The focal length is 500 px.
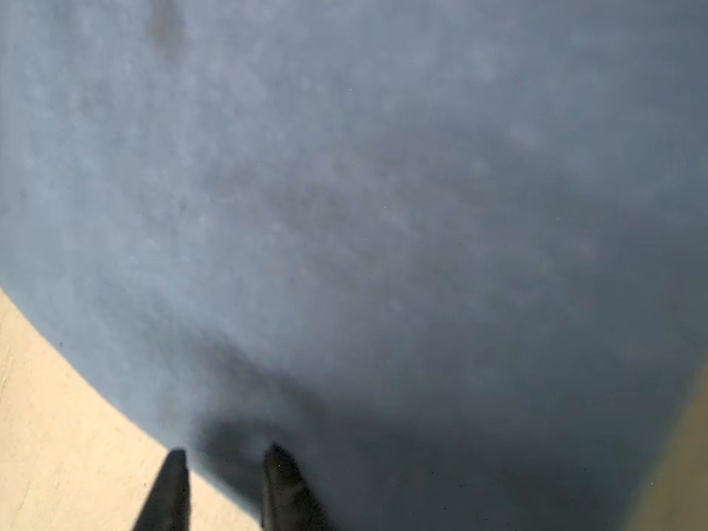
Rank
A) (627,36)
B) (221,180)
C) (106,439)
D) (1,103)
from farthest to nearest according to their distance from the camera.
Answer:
1. (106,439)
2. (1,103)
3. (221,180)
4. (627,36)

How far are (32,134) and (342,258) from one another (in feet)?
0.29

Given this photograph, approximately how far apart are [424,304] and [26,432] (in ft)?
0.55

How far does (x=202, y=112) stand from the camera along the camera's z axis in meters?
0.07

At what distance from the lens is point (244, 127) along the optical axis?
71mm

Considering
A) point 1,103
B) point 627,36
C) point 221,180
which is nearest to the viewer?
point 627,36

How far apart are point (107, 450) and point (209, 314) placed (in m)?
0.08

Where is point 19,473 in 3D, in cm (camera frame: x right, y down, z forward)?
(-12.7, 7.6, 17.6)

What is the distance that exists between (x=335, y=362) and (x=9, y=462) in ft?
0.57

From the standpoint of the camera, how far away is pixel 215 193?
79 mm

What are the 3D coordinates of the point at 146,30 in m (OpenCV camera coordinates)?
(-0.034, -0.036, 0.074)

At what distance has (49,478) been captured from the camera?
0.532 feet

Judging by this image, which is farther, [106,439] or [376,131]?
[106,439]

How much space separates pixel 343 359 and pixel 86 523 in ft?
0.41

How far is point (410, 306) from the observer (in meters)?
0.07

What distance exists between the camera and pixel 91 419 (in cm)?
14.1

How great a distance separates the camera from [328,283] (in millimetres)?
78

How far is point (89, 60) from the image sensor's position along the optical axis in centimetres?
8.2

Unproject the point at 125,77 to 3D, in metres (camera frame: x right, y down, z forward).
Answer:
(-0.040, -0.031, 0.078)

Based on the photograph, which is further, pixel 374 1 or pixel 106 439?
pixel 106 439

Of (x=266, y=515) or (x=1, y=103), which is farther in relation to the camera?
(x=1, y=103)

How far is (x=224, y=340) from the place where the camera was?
93 millimetres
